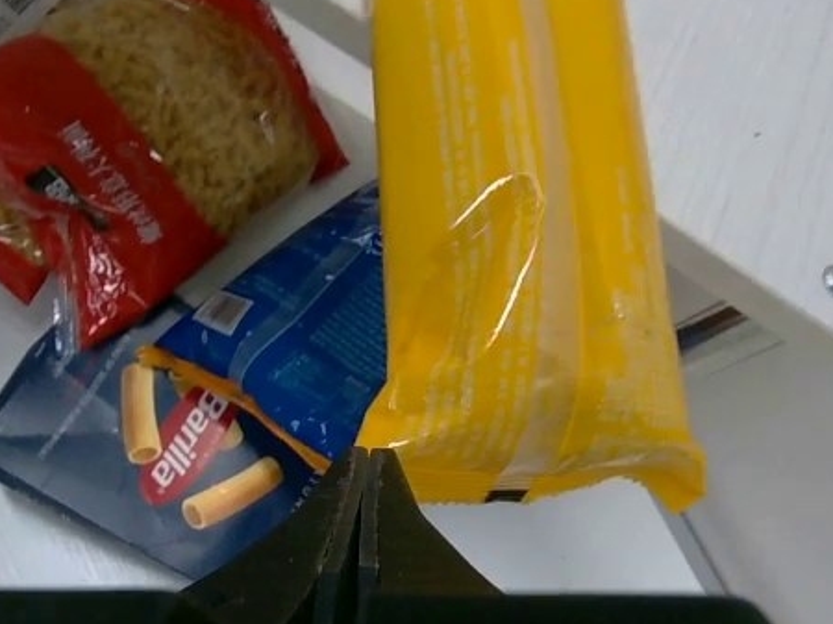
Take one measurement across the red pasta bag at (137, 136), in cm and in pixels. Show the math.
True size ≈ 15.5 cm
Edges: (49, 19), (220, 247)
Apparent size = √((220 - 49)² + (247 - 19)²) = 285 px
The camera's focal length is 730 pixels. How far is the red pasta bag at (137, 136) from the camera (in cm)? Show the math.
Depth = focal length × true size / apparent size = 730 × 15.5 / 285 = 39.7 cm
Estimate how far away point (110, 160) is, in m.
0.388
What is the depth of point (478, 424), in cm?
15.2
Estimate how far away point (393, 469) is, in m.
0.127
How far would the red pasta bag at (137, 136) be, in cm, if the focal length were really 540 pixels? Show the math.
Depth = focal length × true size / apparent size = 540 × 15.5 / 285 = 29.4 cm
